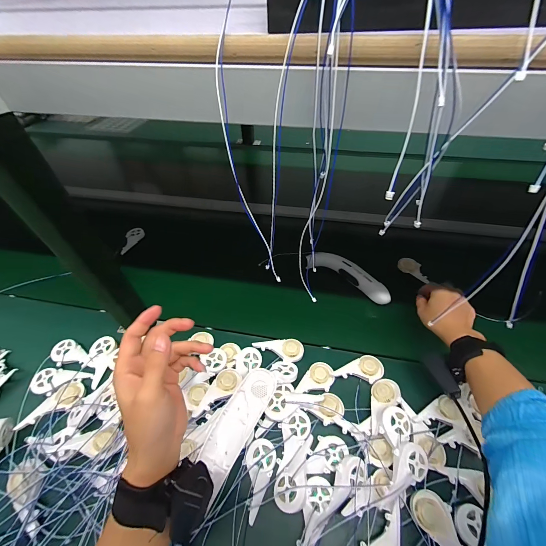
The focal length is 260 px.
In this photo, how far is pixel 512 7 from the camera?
0.163 m

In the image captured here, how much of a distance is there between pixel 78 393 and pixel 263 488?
1.138 ft

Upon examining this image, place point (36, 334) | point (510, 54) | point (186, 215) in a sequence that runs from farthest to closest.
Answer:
point (186, 215), point (36, 334), point (510, 54)

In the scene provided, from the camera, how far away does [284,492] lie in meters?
0.352

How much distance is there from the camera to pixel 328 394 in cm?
43.9

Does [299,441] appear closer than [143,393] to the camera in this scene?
No

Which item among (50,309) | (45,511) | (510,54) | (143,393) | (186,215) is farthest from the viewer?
(186,215)

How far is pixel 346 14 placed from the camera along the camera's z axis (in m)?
0.161

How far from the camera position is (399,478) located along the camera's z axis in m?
0.344

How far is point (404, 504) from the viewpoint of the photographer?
0.347 metres

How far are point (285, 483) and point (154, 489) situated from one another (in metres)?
0.188

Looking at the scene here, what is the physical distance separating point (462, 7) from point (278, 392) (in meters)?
0.460

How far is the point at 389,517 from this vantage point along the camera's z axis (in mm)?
336

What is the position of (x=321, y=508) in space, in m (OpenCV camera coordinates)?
(0.063, 0.309, 0.342)

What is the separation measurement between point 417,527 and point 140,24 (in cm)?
74.0

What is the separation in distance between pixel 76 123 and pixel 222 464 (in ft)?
5.694

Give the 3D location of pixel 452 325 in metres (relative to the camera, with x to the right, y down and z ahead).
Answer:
(0.304, 0.088, 0.442)

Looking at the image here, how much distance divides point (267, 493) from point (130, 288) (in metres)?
0.391

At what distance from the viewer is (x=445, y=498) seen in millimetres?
358

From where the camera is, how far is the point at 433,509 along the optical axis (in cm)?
34.4

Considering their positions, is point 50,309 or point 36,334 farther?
point 50,309

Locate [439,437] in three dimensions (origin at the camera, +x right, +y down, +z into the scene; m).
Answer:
(0.254, 0.251, 0.399)

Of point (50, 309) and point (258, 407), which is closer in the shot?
point (258, 407)
